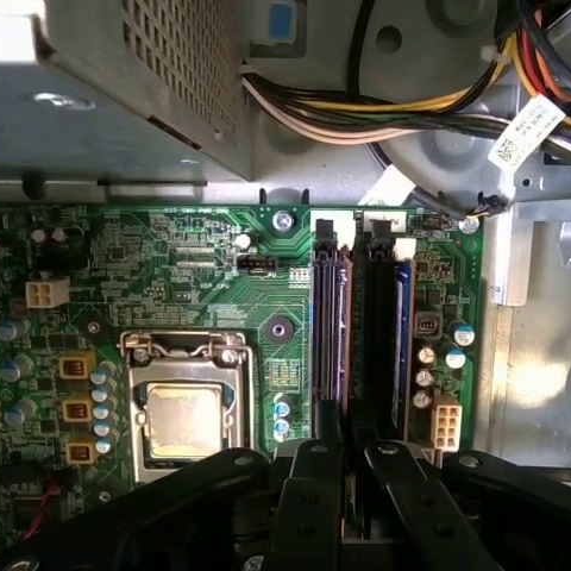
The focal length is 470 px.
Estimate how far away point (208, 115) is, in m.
0.11
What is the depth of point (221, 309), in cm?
18.9
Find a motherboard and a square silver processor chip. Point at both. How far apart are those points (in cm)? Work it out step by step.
Motherboard: pixel (114, 344), depth ≈ 19.1 cm
Square silver processor chip: pixel (183, 427), depth ≈ 19.2 cm
Gap in the image plane ≈ 4.4 cm
Depth gap = 19.2 - 19.1 = 0.1 cm
Straight-line distance = √(gap in the image plane² + depth gap²) = √(4.4² + 0.1²) = 4.4 cm
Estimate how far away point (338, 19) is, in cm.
18.0
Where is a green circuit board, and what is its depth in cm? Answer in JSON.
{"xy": [146, 268], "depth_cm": 18.6}
